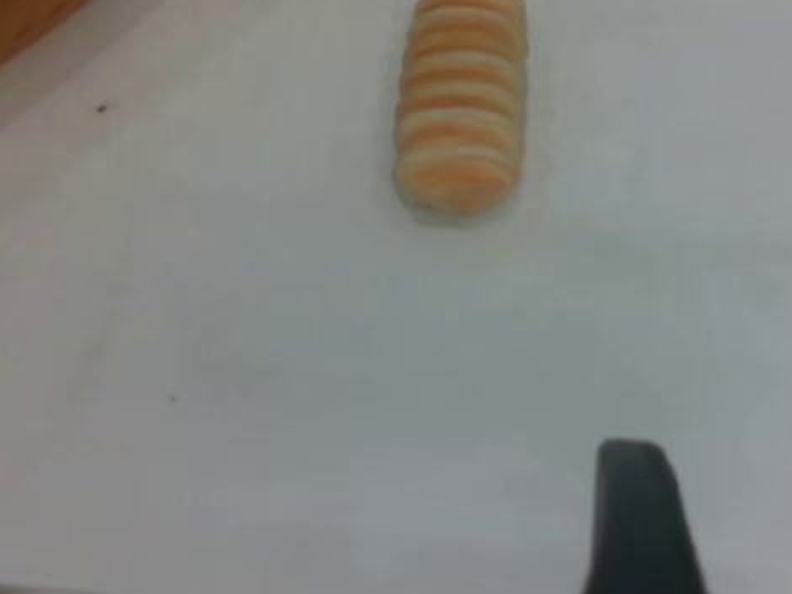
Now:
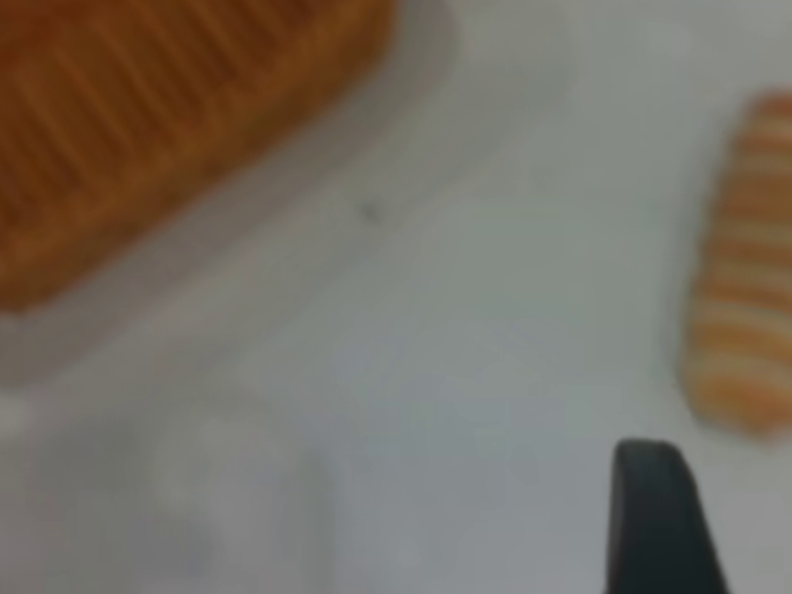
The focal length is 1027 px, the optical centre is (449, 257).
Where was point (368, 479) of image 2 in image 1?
[132, 316]
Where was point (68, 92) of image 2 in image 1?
out of view
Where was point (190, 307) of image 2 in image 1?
out of view
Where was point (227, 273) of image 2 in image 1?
out of view
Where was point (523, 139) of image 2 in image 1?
[245, 40]
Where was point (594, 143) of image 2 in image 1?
[307, 38]
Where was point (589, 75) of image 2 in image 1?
out of view
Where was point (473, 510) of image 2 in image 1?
[235, 323]
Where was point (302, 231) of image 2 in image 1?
[43, 128]
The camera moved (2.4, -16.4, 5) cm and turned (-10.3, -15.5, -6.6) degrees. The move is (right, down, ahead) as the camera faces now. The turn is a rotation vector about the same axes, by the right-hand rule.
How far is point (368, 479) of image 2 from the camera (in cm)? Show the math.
Match in image 1: (132, 316)
Lens distortion: small
With the camera's turn undone = (132, 316) rotated by (10.3, 15.5, 6.6) degrees = (424, 112)
Shift in y = 112 - 479 = -367 px
Pixels from centre = 112 - 257 = -145 px
Depth = (focal length * move down - pixels from centre * move ahead) / shift = (1027 * (-16.4) - (-145) * 5) / (-367) = (-16842.8 - (-725)) / (-367) = -16117.8 / (-367) = 43.9 cm
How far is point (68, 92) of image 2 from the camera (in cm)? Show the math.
Match in image 1: out of view, so can't triangulate
Depth ~ 52.2 cm
